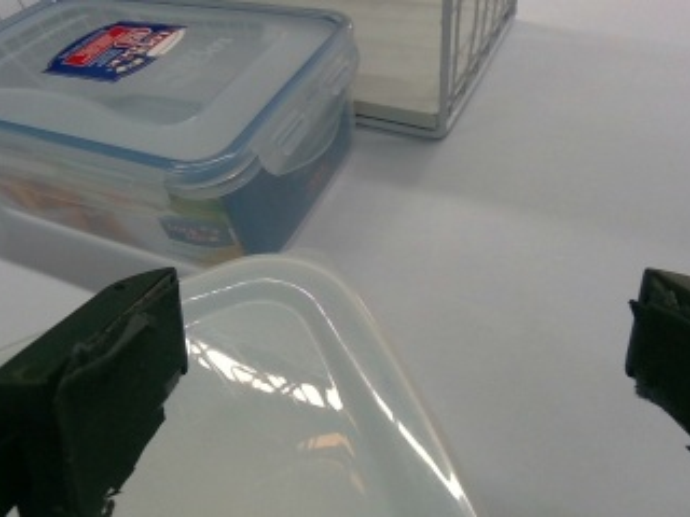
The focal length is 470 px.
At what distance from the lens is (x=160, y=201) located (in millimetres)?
166

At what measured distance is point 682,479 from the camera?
0.463 feet

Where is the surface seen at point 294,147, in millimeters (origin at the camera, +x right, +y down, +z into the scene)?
(-19, -42, 178)

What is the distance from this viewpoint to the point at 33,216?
0.836ft

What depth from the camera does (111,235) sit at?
0.741ft

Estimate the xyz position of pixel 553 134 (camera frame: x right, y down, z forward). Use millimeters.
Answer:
(114, -68, 252)

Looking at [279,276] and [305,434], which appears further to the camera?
[279,276]

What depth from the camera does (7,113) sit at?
190 mm

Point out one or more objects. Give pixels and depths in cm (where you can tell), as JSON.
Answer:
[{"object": "wire basket", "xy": [447, 65]}, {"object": "smaller container", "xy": [285, 410], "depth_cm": 17.1}, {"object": "lidded container", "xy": [143, 98], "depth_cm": 18.4}]

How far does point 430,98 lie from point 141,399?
22.7 centimetres

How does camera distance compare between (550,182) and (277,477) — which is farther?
(550,182)

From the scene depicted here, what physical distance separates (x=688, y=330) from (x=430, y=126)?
199 millimetres

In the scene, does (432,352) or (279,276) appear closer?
(432,352)

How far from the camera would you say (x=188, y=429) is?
171 mm

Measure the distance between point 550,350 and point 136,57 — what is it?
0.210 m

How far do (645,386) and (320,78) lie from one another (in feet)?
0.520

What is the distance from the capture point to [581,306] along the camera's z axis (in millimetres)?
184

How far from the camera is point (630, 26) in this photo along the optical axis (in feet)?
1.025
